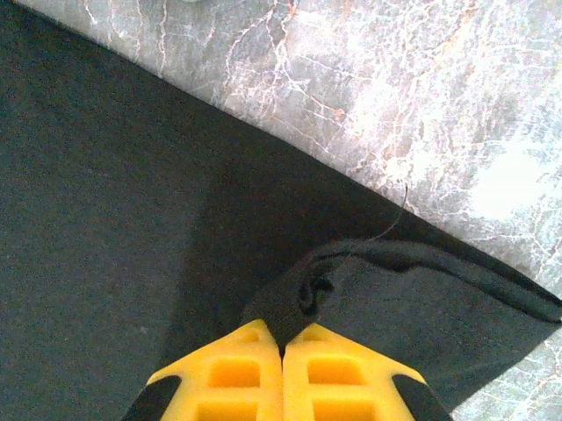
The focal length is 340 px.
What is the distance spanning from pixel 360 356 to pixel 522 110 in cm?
10.4

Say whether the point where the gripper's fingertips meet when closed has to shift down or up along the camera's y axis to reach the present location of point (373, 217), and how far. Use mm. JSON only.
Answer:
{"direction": "up", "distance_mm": 32}

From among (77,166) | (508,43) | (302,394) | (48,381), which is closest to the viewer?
(302,394)

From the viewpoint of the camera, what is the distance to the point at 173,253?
0.144 meters

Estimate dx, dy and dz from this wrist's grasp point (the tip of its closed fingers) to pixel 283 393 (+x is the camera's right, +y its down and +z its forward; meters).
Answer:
(-0.001, -0.003, -0.035)

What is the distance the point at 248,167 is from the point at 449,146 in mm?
73

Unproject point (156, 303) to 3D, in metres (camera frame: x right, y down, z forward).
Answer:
(-0.057, 0.043, 0.152)

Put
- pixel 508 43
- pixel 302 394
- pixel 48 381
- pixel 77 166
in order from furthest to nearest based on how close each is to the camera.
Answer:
pixel 48 381 → pixel 77 166 → pixel 508 43 → pixel 302 394

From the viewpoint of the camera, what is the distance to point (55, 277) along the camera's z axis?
0.504 ft

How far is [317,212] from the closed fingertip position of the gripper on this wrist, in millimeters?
52

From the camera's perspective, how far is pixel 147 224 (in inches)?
5.57

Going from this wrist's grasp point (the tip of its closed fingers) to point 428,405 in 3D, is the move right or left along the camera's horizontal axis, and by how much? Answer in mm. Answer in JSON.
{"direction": "right", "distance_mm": 23}

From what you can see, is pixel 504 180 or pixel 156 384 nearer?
pixel 156 384

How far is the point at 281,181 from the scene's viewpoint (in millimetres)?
129

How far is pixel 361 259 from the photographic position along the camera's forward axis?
12.9 cm

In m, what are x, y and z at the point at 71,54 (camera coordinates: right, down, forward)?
(-0.076, -0.055, 0.122)

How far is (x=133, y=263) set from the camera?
5.82 inches

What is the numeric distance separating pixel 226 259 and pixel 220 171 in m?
0.037

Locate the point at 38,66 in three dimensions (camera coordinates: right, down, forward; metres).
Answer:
(-0.090, -0.052, 0.124)

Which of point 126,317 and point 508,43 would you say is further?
point 126,317

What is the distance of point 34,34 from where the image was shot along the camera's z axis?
0.395ft

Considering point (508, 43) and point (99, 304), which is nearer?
point (508, 43)

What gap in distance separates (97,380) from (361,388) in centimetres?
16.1

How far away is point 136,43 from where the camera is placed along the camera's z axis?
0.389 feet

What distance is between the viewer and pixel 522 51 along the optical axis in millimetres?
112

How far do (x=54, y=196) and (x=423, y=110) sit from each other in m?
0.150

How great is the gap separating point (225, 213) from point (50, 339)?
0.112 meters
